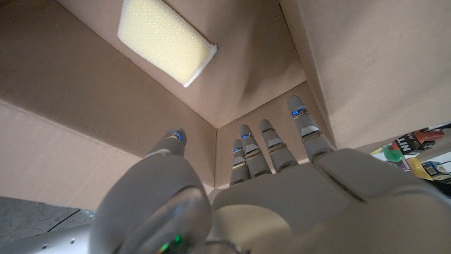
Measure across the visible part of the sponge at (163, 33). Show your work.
True span ≈ 7.7 cm
Edges: (144, 59), (179, 14)
Apparent span = sqrt((179 - 144)^2 + (59 - 14)^2) = 57 px
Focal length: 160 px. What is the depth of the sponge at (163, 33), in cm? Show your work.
Depth = focal length * true span / apparent span = 160 * 7.7 / 57 = 21.6 cm
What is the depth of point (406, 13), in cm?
8.1
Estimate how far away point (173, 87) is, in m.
0.276
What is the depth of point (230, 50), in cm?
22.6
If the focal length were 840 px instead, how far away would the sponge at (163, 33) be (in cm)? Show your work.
Depth = focal length * true span / apparent span = 840 * 7.7 / 57 = 113.5 cm
